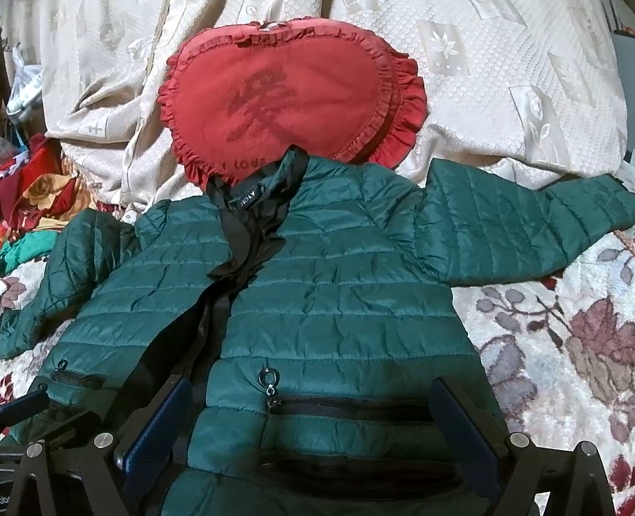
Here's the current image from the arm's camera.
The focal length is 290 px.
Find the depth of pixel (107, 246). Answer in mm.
It's about 348 mm away.
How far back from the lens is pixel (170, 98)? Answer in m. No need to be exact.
That's 0.40 m.
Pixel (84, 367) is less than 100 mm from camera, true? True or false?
False.
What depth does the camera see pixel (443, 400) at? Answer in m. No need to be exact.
0.09 m.
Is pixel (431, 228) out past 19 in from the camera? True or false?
False.
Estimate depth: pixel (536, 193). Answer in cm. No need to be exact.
The camera is 36 cm from pixel (536, 193).
